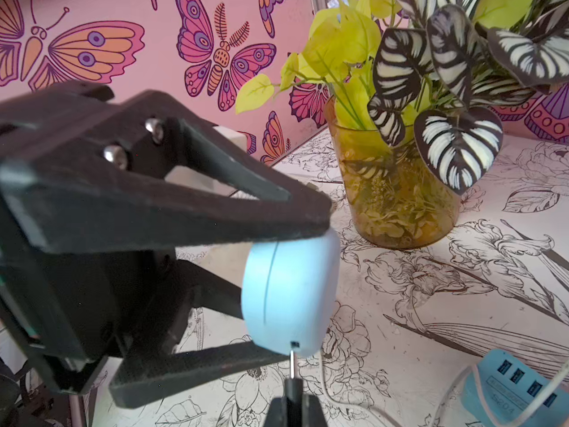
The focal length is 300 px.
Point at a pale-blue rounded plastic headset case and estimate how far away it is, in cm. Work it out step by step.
Location: (290, 290)
Edge pixels: (279, 353), (296, 240)
Span in pixels = sqrt((296 - 279)**2 + (353 - 240)**2) = 114 px
Actual span ~ 3.7 cm
Distance = focal length * actual span / span in pixels = 300 * 3.7 / 114 = 9.7 cm
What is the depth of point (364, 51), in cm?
27.8
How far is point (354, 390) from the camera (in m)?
0.297
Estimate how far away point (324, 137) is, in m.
0.672
